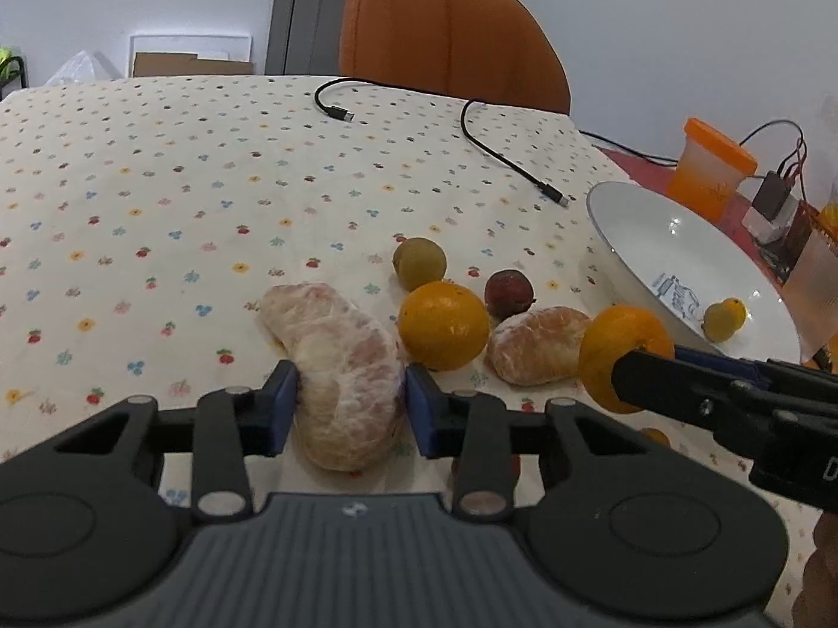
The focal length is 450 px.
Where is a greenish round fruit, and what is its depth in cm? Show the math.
Position in the image: (419, 261)
Endpoints: (394, 271), (443, 251)
Apparent span = √((443 − 394)² + (271 − 251)²) = 53 px
Actual span ≈ 2.6 cm
Depth = focal length × actual span / apparent span = 450 × 2.6 / 53 = 22.1 cm
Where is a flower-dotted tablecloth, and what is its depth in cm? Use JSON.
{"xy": [119, 203], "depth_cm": 23.4}
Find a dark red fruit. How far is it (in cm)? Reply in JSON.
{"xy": [509, 291], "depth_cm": 20.6}
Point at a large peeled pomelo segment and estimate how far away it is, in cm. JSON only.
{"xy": [338, 376], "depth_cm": 13.2}
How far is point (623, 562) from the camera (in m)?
0.041
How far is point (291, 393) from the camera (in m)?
0.124
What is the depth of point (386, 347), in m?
0.138
